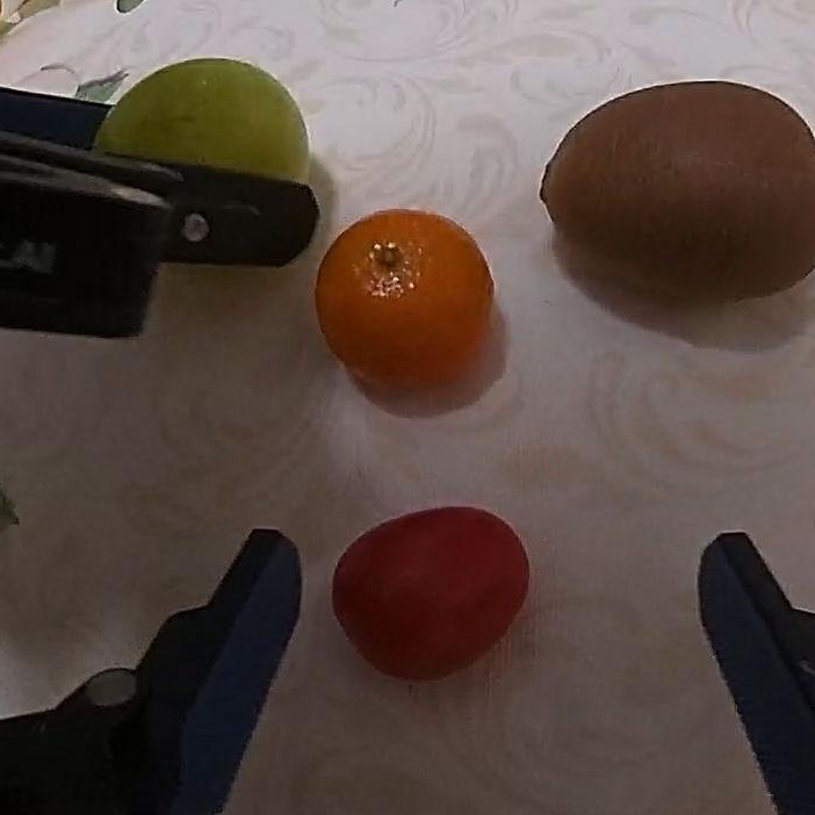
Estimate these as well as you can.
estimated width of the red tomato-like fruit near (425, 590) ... 3 cm
